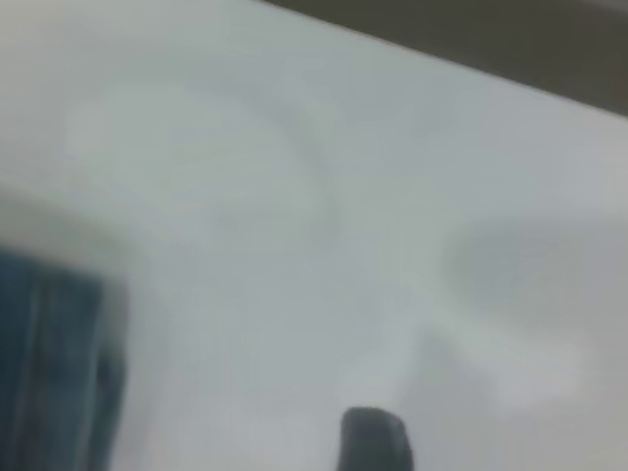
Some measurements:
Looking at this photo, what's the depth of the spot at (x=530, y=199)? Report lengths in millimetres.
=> approx. 307 millimetres
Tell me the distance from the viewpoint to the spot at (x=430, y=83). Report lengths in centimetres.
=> approx. 31.5 centimetres
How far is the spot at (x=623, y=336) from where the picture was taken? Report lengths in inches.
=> approx. 11.8 inches
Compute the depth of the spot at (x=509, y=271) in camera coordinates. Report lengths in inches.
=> approx. 12.0 inches
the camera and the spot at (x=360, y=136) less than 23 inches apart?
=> yes
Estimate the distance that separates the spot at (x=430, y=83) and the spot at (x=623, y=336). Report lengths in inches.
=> approx. 3.8 inches
